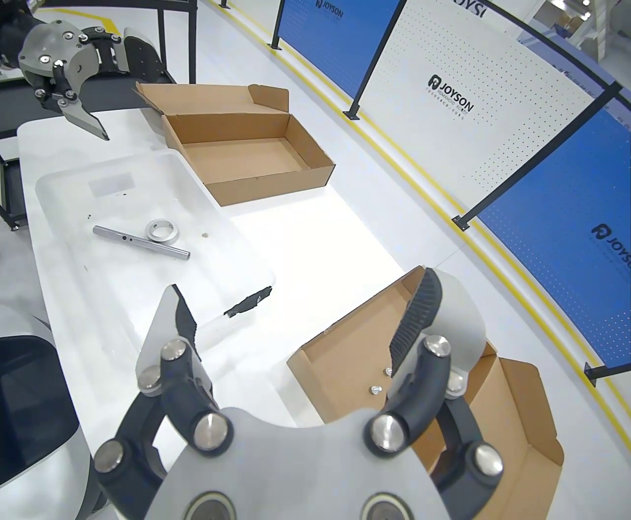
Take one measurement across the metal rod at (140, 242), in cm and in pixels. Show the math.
Actual size ≈ 15.0 cm
Edges: (92, 229), (189, 256)
Size in pixels = √((189 − 92)² + (256 − 229)²) = 101 px
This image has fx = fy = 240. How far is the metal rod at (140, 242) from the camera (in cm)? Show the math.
Distance = focal length × actual size / size in pixels = 240 × 15.0 / 101 = 35.6 cm
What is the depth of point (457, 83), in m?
1.542
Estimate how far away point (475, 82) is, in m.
1.473
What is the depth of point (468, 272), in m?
1.588
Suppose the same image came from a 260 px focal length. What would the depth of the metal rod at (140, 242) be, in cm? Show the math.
Distance = focal length × actual size / size in pixels = 260 × 15.0 / 101 = 38.6 cm
